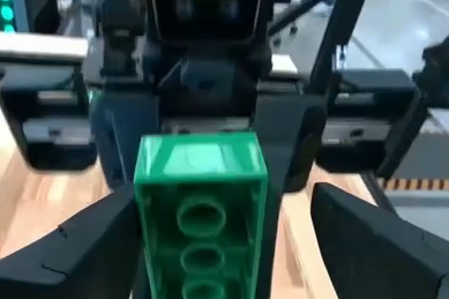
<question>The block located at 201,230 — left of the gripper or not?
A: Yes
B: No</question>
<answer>A: Yes</answer>
